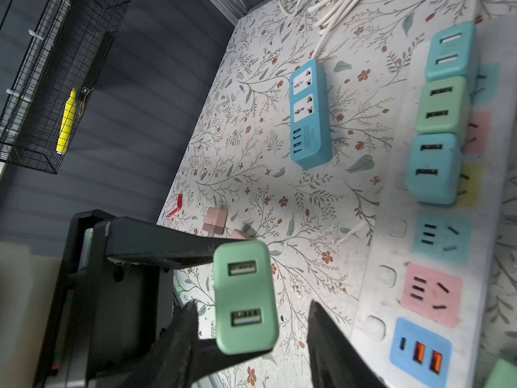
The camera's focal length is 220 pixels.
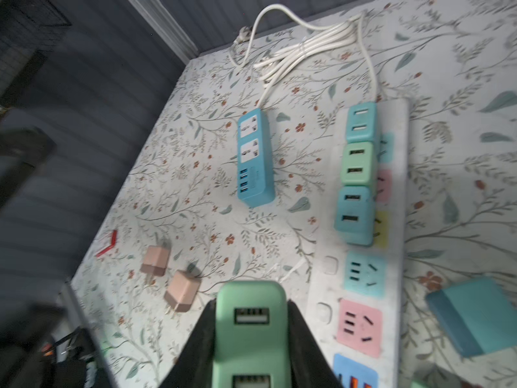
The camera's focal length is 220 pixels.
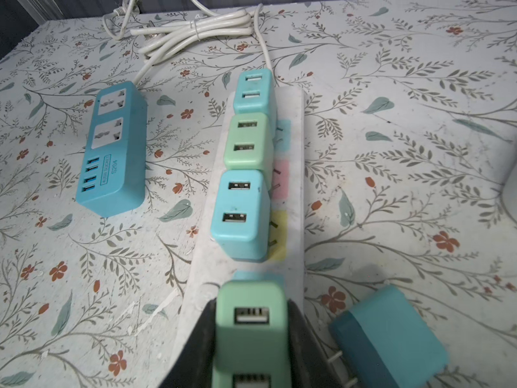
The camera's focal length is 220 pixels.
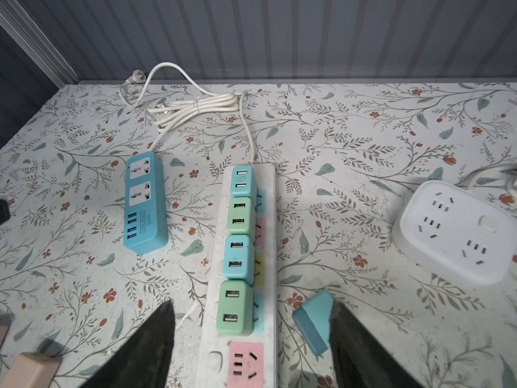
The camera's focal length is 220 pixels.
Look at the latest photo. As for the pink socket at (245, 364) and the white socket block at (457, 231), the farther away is the white socket block.
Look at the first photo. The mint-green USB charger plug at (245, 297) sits 9.0 centimetres from the camera.
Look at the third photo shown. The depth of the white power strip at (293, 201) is 16.1 centimetres.
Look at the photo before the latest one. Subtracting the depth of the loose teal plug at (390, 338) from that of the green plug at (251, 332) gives -4.5 centimetres.
